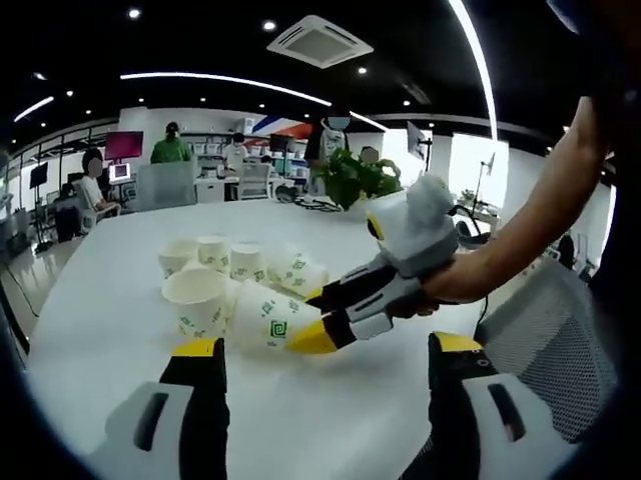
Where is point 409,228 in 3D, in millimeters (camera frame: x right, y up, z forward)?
(67, 9, 160)

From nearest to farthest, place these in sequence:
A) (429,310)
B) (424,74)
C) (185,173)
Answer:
(429,310)
(185,173)
(424,74)

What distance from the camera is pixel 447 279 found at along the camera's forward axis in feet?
0.515

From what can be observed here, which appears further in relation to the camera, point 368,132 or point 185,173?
point 368,132

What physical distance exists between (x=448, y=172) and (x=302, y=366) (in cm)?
603.4

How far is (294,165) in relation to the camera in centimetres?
539.2

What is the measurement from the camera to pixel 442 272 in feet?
0.530

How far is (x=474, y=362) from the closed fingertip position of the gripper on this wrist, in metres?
0.091

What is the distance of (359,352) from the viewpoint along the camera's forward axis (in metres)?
0.233

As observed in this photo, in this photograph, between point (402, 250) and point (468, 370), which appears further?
point (402, 250)

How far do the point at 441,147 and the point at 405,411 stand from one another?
6.326 meters

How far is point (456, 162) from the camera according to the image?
15.200 ft

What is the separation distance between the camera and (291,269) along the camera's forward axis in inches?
12.59

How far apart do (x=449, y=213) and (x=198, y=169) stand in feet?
17.362

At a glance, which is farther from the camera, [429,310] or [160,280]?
[160,280]

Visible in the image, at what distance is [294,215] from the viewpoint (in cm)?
89.4

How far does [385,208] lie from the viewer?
0.564 feet

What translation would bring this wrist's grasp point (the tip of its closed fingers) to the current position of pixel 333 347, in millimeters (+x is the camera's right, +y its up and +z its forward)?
(9, -42, 39)

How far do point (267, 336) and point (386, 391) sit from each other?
139mm

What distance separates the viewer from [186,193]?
1.257m

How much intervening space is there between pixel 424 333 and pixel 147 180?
5.513 feet

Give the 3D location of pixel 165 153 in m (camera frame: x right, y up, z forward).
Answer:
(-1.712, 0.919, 1.650)

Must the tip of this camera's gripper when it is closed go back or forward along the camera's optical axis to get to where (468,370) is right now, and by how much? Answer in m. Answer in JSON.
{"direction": "back", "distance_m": 0.064}

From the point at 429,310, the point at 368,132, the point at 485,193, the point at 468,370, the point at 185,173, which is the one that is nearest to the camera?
the point at 468,370

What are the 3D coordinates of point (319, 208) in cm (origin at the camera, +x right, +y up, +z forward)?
(-2.8, 15.7, 107.5)

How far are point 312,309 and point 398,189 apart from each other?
0.712 m

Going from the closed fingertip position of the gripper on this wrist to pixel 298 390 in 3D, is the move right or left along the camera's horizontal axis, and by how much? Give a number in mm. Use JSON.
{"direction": "left", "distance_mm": 24}
